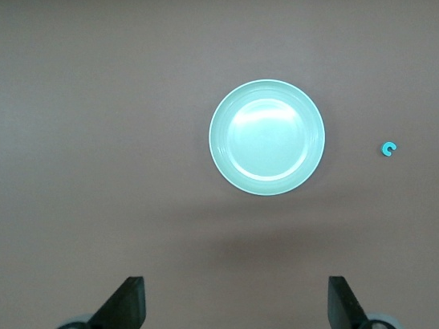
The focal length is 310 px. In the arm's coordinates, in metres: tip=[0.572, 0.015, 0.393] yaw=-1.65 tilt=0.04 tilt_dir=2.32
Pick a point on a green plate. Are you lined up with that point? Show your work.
Green plate: at (266, 137)
Spot straight below the gripper: (257, 174)
Gap right in the image ~ 0.017 m
Gap up in the image ~ 0.065 m
Image right, in the arm's axes = (cos(yaw), sin(yaw)) = (cos(-1.65), sin(-1.65)) = (-0.079, -0.997)
Image up, in the arm's axes = (-sin(yaw), cos(yaw)) = (0.997, -0.079)
Move = gap right * image right + gap up * image up = 0.017 * (-0.079, -0.997) + 0.065 * (0.997, -0.079) = (0.063, -0.022) m
Target = tip + move = (0.572, 0.015) + (0.063, -0.022) = (0.635, -0.007) m
Length of the move = sqrt(0.063**2 + (-0.022)**2) = 0.067 m
Lined up (within 0.02 m)? 0.067 >= 0.02, so no
